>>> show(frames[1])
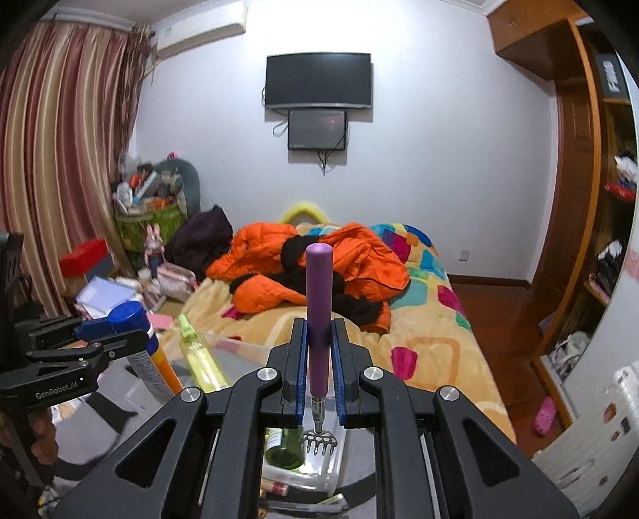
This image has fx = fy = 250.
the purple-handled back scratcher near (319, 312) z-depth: 10.6 cm
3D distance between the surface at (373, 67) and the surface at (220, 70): 114.3 cm
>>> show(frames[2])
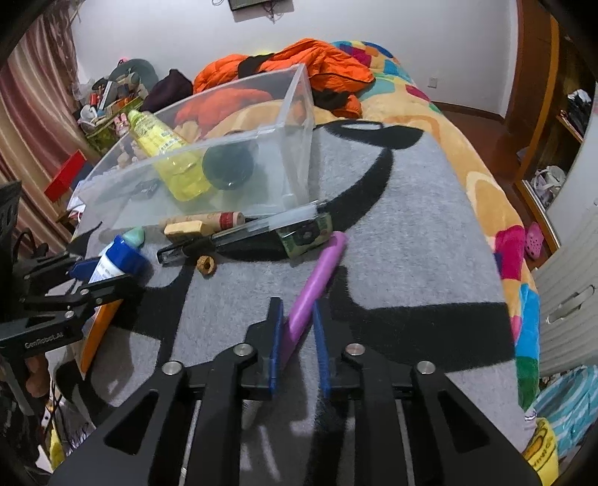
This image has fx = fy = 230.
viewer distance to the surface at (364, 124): 21.4 cm
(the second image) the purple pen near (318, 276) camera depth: 13.3 cm
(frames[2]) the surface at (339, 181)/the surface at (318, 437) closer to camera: the surface at (318, 437)
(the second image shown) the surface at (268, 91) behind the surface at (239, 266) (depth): 5.9 cm
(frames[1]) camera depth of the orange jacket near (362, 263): 79.3 cm
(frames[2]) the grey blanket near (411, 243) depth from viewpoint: 13.9 cm
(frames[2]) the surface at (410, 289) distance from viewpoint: 12.4 cm
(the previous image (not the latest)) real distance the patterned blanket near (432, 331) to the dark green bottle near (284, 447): 53.1 cm
